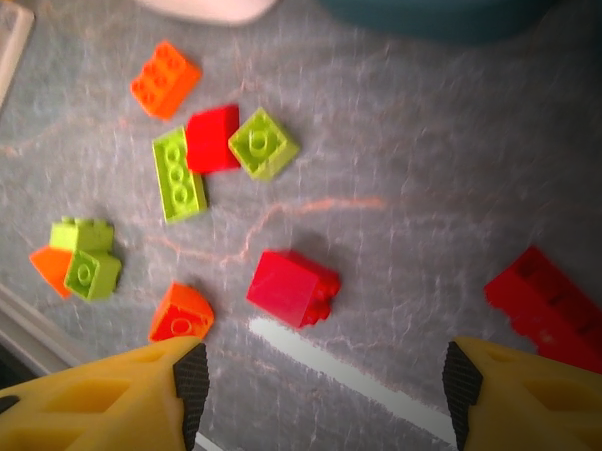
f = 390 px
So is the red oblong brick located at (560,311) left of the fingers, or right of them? Right.
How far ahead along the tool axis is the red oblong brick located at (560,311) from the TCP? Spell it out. Fifty-nine millimetres.
